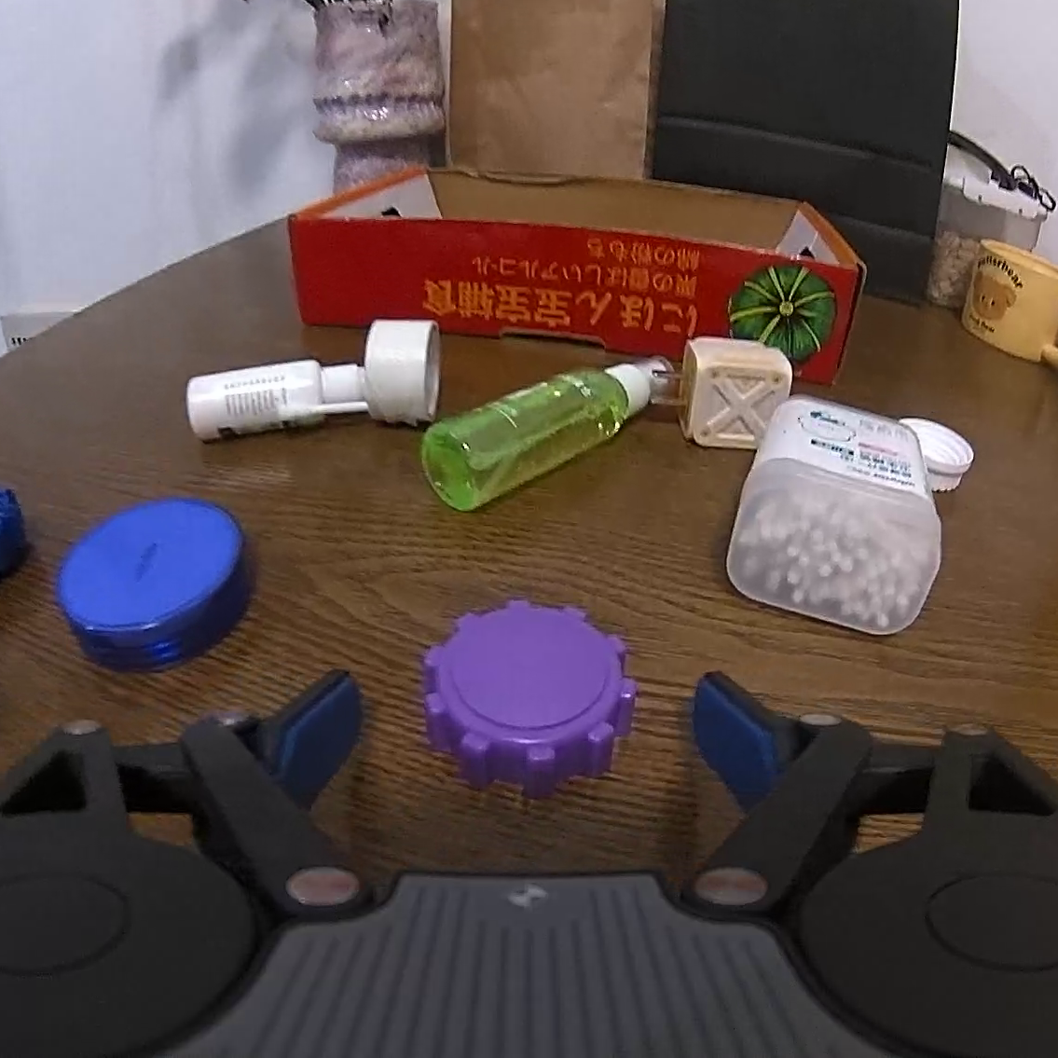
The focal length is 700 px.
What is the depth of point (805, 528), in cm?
19.7
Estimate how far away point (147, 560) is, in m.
0.20
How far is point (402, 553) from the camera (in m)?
0.23
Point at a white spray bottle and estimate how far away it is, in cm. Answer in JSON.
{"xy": [259, 402], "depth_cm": 28.1}
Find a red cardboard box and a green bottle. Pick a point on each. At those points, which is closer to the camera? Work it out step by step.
Red cardboard box: at (576, 285), depth ~ 36.1 cm
Green bottle: at (529, 439), depth ~ 24.9 cm
Depths: 24.9 < 36.1
Closer to the camera: green bottle
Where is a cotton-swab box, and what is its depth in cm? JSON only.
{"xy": [837, 528], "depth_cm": 19.3}
